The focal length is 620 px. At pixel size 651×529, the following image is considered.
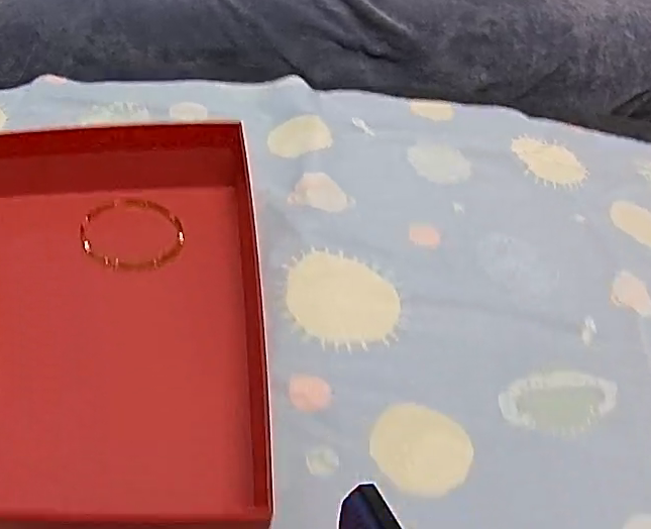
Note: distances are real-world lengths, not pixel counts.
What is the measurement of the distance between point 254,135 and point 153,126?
9.6 centimetres

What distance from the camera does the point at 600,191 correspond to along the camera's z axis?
443 millimetres

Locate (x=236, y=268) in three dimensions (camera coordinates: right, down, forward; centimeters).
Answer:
(-4.7, 0.2, 33.2)

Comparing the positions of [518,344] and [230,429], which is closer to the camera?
[230,429]

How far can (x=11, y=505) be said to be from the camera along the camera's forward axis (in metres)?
0.216

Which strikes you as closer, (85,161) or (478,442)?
(478,442)

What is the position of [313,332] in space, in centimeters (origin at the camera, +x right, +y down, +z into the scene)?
(-0.6, 3.3, 30.7)

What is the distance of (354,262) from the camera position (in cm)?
34.7

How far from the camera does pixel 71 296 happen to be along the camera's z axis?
0.304 m

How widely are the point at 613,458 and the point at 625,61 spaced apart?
91.3 cm

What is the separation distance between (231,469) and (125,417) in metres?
0.053

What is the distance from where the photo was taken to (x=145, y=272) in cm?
32.3

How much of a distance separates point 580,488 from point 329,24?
763mm

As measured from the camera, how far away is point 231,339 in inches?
11.65

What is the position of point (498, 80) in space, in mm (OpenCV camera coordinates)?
(286, -292, 948)

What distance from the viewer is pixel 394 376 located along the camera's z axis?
29.4 cm

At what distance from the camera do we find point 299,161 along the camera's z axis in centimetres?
40.4

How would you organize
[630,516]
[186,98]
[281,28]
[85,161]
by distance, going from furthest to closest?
[281,28]
[186,98]
[85,161]
[630,516]

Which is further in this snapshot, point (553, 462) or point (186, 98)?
point (186, 98)

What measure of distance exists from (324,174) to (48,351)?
0.669ft

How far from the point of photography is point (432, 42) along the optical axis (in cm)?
90.2

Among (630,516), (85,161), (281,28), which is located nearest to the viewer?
(630,516)

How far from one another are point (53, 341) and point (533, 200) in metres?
0.320
